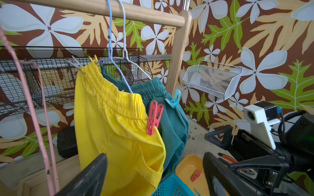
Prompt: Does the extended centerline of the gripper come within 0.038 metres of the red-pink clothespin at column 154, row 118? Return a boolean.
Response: true

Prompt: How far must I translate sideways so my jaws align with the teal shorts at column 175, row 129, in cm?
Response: 3.8 centimetres right

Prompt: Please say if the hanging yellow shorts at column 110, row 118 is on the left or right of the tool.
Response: left

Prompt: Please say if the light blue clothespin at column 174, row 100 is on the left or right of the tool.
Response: right

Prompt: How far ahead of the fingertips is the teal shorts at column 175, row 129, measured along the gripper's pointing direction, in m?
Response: about 0.109 metres

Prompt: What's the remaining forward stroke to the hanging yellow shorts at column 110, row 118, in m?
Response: about 0.141 metres

